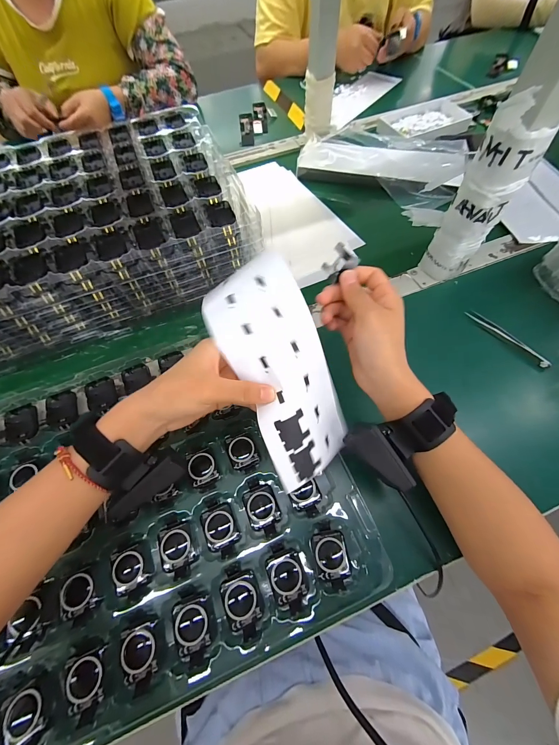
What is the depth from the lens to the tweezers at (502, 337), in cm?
38.2
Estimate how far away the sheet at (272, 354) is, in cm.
26.4
